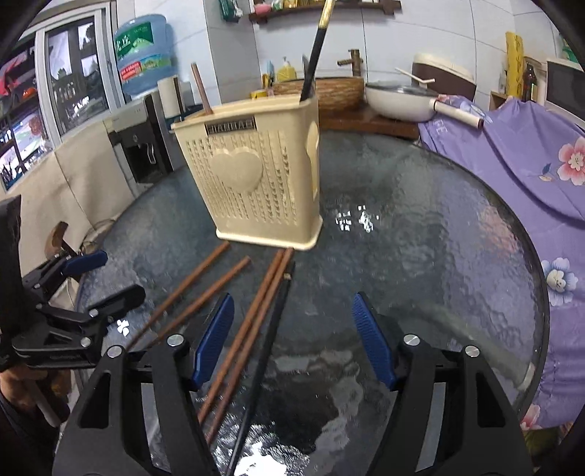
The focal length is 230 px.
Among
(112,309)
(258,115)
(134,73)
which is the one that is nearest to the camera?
(112,309)

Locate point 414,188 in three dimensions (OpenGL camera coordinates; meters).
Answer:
(0.203, 0.079, -0.328)

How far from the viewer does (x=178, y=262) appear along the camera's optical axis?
26.3 centimetres

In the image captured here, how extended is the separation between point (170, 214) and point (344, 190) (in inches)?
11.84

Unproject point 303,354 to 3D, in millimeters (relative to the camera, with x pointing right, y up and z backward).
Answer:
(9, -96, -165)

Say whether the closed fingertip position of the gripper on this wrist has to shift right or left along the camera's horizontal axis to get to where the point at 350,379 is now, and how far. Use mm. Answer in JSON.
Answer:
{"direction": "right", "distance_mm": 43}

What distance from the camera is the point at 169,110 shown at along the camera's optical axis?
0.690 metres

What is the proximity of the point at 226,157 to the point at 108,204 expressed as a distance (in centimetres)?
107.5

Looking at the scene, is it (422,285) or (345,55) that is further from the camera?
(345,55)

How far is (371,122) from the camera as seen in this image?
0.658 metres

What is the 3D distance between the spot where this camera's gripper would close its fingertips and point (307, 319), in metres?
0.072

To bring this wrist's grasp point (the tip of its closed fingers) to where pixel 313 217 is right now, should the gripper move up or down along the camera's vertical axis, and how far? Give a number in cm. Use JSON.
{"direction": "up", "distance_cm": 5.7}

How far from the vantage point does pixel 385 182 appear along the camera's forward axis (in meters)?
0.351

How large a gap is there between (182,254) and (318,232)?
0.587ft

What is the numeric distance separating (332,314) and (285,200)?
115 mm

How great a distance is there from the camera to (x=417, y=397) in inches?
1.78

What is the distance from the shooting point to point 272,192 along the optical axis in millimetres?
213

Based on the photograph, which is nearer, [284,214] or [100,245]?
[284,214]

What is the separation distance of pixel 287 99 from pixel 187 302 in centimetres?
24.0

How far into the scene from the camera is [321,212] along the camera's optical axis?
0.996 ft

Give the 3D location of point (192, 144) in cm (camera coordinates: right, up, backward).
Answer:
(-10.0, 9.2, -19.7)

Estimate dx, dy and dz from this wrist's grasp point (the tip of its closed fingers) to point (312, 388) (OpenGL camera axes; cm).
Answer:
(1.5, -7.9, -1.3)

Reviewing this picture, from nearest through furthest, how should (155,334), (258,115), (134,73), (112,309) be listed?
1. (112,309)
2. (258,115)
3. (155,334)
4. (134,73)

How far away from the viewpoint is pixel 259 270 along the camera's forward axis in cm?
24.0

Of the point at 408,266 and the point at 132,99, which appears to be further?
the point at 132,99

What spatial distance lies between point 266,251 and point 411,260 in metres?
0.165

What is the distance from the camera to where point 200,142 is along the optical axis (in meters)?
0.194
